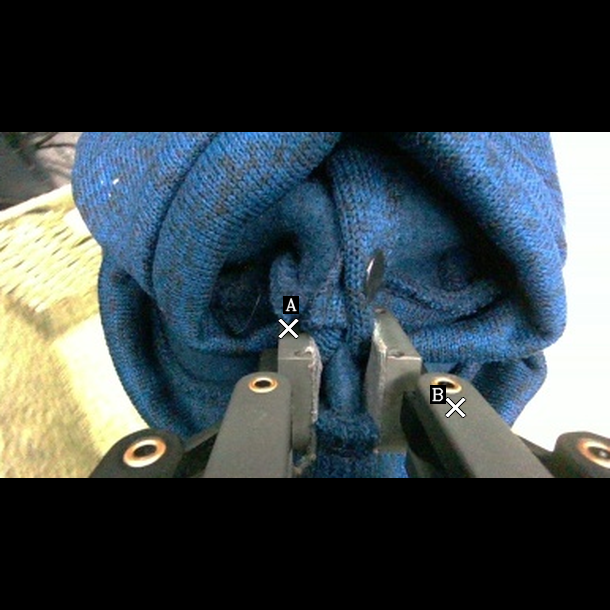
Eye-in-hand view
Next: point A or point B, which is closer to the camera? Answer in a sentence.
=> Between point A and point B, the lens is nearest to point B.
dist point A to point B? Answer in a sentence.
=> The Euclidean distance from point A to point B measures 4.3 cm.
